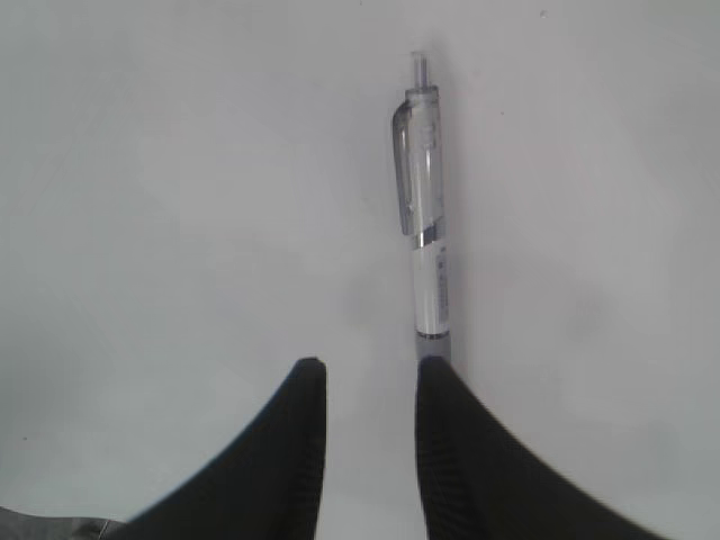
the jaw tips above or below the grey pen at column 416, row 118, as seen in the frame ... below
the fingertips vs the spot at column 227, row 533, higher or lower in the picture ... higher
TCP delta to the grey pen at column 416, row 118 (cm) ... 1.5 to the right, 4.9 up and 8.3 forward
